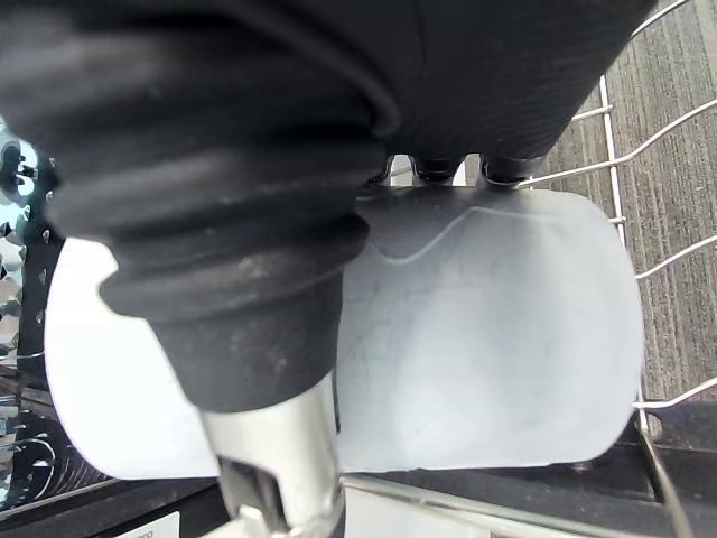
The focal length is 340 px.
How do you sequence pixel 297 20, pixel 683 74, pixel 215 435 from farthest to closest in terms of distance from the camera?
1. pixel 683 74
2. pixel 215 435
3. pixel 297 20

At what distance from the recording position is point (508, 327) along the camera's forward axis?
87 millimetres

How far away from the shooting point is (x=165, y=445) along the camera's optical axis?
92 mm

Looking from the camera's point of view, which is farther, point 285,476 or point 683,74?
point 683,74

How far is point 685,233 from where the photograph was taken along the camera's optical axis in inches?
18.58

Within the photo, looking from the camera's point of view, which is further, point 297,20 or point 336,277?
point 336,277

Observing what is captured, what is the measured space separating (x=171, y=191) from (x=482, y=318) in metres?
0.07

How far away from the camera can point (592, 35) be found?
47 millimetres

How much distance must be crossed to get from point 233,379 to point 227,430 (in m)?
0.01

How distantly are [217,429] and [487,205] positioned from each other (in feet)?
0.27

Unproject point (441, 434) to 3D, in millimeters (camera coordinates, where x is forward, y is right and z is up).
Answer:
(94, 26, -42)

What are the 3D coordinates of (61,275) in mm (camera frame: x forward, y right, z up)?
(88, -75, 2)

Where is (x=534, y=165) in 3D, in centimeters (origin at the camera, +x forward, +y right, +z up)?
(9.5, 5.2, 3.3)

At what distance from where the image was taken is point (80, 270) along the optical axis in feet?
0.28

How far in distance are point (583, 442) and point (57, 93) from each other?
5.33 inches

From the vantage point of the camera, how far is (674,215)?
478 millimetres

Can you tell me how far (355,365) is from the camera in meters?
0.09

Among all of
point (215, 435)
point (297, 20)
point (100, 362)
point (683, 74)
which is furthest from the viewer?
point (683, 74)

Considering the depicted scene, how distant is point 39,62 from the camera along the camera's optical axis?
3.6cm

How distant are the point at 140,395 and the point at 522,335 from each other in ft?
0.33

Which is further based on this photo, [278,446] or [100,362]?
[100,362]

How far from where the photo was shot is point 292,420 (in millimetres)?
64

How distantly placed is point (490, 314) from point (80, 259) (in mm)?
106
